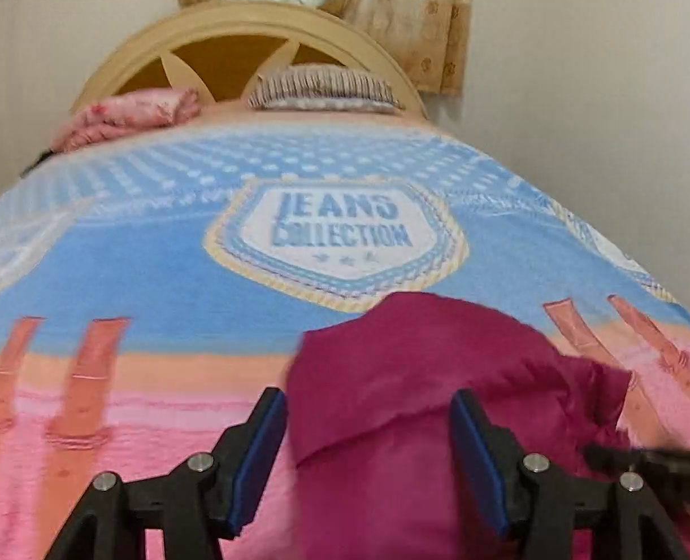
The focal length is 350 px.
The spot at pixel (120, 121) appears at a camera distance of 93.0 cm.
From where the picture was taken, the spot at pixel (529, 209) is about 56.9 cm away.
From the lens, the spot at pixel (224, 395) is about 22.4 cm away.
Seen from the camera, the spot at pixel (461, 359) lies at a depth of 13.9 cm.
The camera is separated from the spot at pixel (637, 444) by 18.7 cm.
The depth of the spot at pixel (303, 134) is 87.5 cm.
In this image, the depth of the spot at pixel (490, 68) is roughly 157.2 cm.
